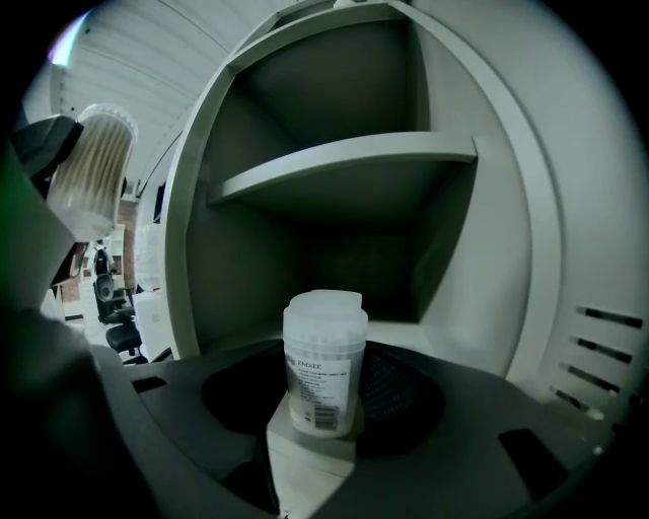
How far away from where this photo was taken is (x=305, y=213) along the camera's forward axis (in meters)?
0.291

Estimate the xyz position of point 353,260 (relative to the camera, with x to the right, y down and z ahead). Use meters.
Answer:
(0.086, -0.007, 0.457)

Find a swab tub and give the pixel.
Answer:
(91, 168)

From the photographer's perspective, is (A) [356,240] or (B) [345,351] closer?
(B) [345,351]

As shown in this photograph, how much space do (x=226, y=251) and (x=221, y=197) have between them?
83 mm

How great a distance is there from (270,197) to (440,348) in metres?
0.300

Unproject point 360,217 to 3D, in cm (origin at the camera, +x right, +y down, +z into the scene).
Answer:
(7.3, -9.3, 30.3)

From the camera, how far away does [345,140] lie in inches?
4.07

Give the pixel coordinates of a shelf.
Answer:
(345, 168)

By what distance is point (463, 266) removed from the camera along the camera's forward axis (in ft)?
0.367

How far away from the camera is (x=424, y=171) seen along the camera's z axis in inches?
4.85

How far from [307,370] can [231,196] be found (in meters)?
0.187

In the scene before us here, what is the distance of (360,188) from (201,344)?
0.957 feet

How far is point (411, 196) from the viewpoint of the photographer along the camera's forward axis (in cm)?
18.4

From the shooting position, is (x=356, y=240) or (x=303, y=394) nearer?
(x=303, y=394)

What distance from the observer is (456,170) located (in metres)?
0.103

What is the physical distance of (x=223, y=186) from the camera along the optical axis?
153 mm

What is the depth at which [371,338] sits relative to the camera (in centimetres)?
22.0

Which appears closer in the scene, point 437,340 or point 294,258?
point 437,340

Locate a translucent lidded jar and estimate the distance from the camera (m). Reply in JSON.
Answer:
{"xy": [325, 350], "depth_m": 0.066}
